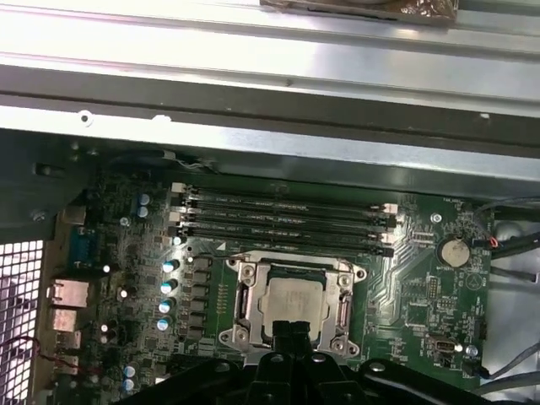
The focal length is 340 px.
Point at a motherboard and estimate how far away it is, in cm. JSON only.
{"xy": [186, 263], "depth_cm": 24.5}
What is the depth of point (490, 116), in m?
0.096
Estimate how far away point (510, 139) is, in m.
0.097
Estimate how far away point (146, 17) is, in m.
0.272
